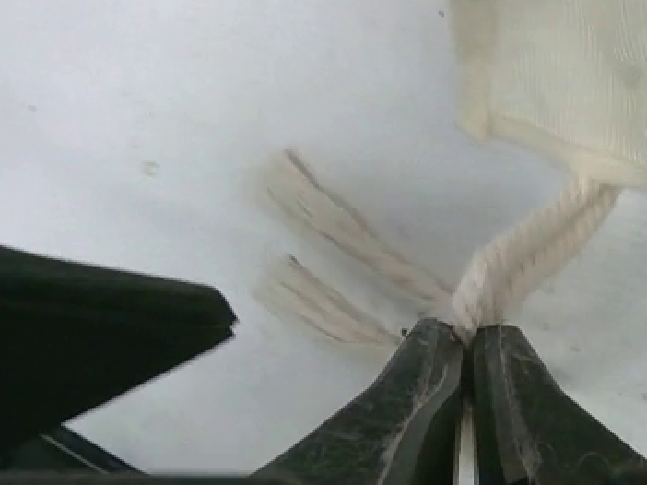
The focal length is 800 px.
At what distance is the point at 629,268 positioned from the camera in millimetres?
228

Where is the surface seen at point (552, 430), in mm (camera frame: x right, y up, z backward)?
(25, -21, -86)

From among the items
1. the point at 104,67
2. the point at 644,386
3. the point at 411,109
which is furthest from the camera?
the point at 104,67

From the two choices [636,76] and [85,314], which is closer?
[636,76]

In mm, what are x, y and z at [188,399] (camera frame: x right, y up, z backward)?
(-55, -67, -362)

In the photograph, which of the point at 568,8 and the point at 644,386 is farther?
the point at 644,386

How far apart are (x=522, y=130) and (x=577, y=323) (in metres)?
0.096

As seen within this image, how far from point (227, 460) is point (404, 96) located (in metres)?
0.173

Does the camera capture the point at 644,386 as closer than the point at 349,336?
Yes

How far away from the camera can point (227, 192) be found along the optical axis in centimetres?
33.5

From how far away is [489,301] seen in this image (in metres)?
0.147

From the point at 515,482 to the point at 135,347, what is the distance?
0.129 meters

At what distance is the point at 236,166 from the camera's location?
330 millimetres

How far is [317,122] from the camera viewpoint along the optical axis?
0.301 m

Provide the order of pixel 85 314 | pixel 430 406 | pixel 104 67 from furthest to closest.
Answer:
pixel 104 67 > pixel 85 314 > pixel 430 406

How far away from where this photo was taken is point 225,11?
1.068 ft

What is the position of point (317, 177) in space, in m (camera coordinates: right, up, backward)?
(-0.001, 0.024, -0.303)

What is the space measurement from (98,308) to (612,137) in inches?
4.41

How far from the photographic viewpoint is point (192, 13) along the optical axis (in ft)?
1.108

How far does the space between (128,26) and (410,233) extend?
16.6 centimetres

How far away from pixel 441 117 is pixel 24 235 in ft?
0.810

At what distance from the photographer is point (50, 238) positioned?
0.415 meters

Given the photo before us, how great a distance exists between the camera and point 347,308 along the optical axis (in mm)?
301
